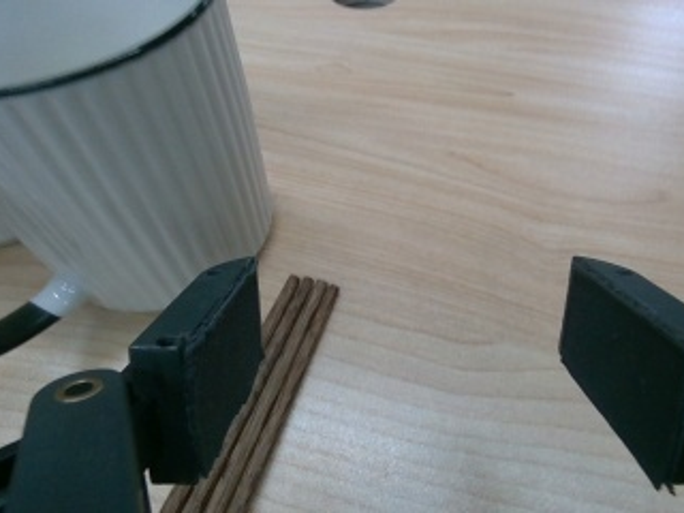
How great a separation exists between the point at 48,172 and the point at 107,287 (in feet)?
0.170

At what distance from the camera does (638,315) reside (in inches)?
2.81

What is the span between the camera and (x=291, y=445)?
14.5 cm

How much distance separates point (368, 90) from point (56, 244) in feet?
0.575

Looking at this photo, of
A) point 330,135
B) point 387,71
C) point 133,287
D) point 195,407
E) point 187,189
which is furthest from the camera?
point 387,71

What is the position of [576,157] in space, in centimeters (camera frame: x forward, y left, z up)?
(21.6, -11.3, 4.8)

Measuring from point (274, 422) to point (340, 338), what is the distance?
3.6 cm

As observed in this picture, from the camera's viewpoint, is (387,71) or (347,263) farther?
(387,71)

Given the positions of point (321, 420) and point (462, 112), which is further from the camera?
point (462, 112)

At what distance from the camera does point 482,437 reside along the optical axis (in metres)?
0.142

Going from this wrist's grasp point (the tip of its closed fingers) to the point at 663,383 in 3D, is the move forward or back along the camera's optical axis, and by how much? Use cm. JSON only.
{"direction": "back", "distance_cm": 4.5}

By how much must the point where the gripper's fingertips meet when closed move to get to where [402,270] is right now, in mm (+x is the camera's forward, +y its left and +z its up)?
(71, -8, 1)

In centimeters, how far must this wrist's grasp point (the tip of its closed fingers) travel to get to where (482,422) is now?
6.4

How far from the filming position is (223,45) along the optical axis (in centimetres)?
13.0

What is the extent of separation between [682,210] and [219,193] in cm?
19.2

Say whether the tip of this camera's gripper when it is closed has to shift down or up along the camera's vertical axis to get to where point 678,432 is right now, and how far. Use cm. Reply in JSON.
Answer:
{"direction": "down", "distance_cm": 2.0}

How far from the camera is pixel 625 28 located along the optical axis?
0.934 ft

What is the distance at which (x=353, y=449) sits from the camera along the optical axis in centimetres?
14.3

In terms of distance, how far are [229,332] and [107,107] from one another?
0.209ft

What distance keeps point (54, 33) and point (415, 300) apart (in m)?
0.154

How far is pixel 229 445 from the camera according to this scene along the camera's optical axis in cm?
14.3

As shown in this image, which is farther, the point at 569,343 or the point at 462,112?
the point at 462,112

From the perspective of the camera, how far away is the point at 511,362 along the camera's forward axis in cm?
15.6

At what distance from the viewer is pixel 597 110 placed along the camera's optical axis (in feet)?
0.776

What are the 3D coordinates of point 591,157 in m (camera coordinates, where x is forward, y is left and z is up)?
(0.215, -0.120, 0.048)

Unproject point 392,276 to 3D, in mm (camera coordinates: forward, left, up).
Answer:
(181, -20, -8)

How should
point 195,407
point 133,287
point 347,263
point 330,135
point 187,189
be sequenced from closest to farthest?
point 195,407, point 187,189, point 133,287, point 347,263, point 330,135
